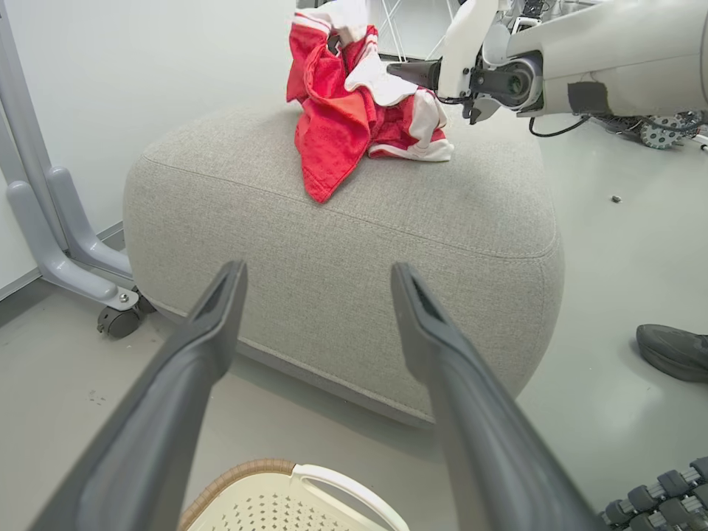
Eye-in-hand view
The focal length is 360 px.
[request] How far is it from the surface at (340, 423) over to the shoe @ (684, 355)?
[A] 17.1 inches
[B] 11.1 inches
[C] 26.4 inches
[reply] [C] 26.4 inches
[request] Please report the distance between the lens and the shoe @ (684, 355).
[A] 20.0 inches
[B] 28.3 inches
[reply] [B] 28.3 inches
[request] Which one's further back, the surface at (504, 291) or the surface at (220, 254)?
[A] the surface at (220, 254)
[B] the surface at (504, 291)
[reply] [A] the surface at (220, 254)
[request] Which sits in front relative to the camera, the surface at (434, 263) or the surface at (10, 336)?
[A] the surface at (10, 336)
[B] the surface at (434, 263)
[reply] [B] the surface at (434, 263)
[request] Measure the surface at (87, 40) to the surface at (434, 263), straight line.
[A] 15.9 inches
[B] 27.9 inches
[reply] [B] 27.9 inches
